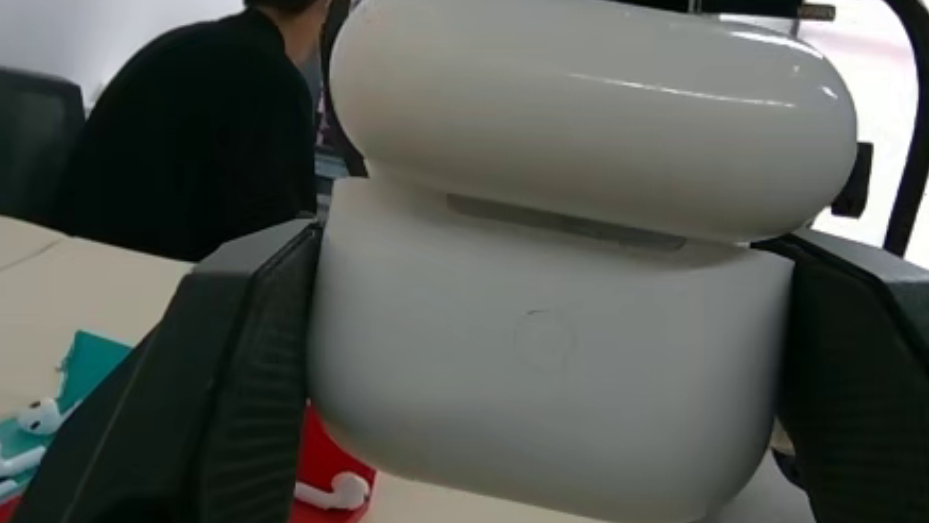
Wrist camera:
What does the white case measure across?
4.9 centimetres

